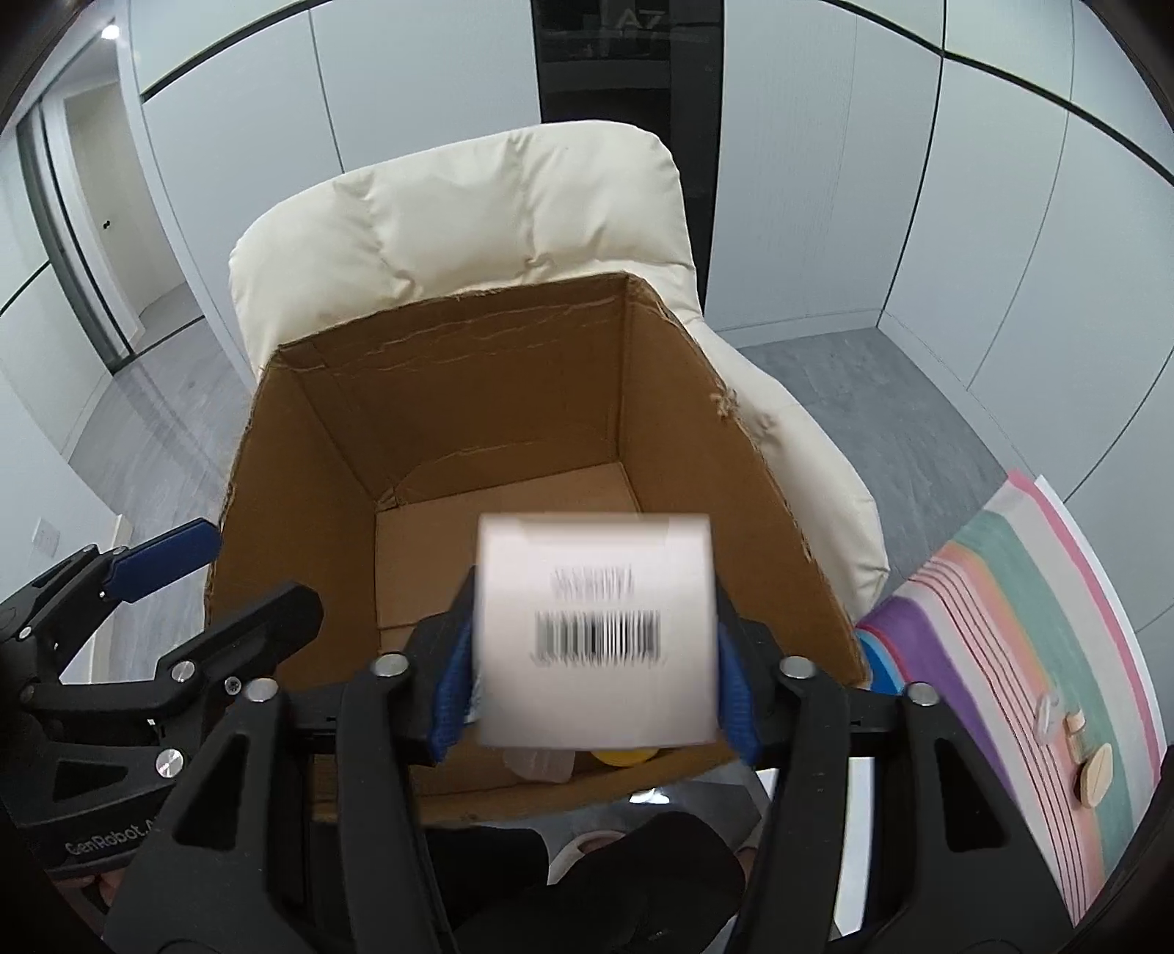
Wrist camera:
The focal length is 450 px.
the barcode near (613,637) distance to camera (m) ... 0.082
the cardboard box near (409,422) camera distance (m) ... 0.372
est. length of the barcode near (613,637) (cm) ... 2.4
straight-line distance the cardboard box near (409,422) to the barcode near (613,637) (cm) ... 33.8
